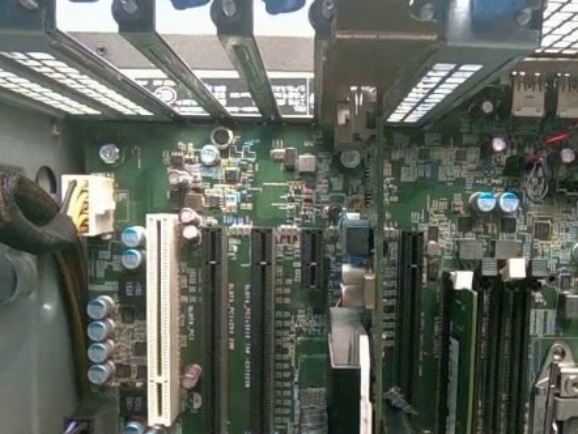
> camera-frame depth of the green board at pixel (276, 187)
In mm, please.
218 millimeters
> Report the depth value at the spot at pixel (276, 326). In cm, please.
21.8 centimeters
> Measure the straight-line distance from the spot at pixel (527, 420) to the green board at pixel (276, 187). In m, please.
0.148 meters
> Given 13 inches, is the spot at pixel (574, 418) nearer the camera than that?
Yep
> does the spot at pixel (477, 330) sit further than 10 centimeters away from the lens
Yep
